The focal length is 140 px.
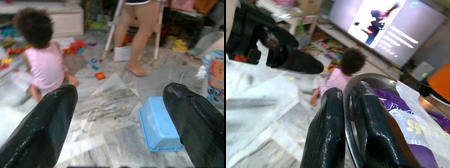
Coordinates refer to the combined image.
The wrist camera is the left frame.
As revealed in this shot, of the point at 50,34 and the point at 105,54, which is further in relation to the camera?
the point at 105,54

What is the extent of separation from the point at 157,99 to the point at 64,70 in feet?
2.276

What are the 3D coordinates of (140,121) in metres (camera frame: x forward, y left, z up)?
(0.976, -0.190, -0.262)

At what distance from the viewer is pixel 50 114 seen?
6.6 centimetres

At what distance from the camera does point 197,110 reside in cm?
6.7

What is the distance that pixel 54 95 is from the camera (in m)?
0.077

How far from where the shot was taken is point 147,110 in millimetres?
896

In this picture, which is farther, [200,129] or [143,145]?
[143,145]

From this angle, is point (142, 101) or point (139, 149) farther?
point (142, 101)

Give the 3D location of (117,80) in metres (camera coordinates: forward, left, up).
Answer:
(1.200, -0.044, 0.028)

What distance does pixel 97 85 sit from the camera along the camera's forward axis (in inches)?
44.67

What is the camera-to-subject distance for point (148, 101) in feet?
2.994

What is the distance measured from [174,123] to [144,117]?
879mm

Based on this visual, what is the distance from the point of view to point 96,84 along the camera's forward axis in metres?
1.135

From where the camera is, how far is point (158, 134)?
2.490 feet

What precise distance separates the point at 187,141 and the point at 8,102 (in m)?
1.119

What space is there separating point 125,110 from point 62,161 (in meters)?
0.497

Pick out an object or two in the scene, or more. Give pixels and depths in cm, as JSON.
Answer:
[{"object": "light blue tub", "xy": [159, 125], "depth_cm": 78.9}]
